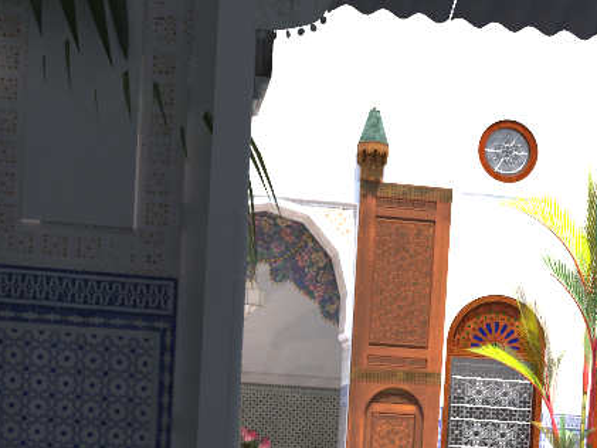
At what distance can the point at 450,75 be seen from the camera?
8.11m

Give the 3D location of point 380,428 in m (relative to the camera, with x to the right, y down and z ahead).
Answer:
(0.50, 1.23, 7.60)

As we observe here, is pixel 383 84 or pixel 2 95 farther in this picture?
pixel 383 84

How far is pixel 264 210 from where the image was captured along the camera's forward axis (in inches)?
317

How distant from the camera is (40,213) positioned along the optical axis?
9.78 ft

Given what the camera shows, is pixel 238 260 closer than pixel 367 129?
Yes

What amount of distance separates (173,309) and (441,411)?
4968 millimetres

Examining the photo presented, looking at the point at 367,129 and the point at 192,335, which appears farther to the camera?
the point at 367,129

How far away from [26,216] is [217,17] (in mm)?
653

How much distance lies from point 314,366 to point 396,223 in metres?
2.47

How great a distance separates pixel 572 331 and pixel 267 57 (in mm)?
5359

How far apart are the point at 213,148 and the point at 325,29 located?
537 cm

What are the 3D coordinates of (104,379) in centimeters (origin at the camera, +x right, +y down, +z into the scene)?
(-46, 36, 294)

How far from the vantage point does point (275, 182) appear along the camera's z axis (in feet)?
25.7

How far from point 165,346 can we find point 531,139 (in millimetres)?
5500

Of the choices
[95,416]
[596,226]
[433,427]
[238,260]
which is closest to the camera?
[238,260]

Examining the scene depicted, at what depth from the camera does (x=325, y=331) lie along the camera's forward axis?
10.0 m

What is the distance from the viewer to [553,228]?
8.03m

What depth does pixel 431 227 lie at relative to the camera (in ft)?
25.8

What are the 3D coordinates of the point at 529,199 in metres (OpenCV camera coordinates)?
(1.32, -0.14, 7.29)

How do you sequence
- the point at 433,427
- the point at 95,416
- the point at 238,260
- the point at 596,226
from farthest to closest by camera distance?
1. the point at 433,427
2. the point at 596,226
3. the point at 95,416
4. the point at 238,260

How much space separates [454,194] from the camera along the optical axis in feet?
26.2

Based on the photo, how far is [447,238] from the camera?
785 cm
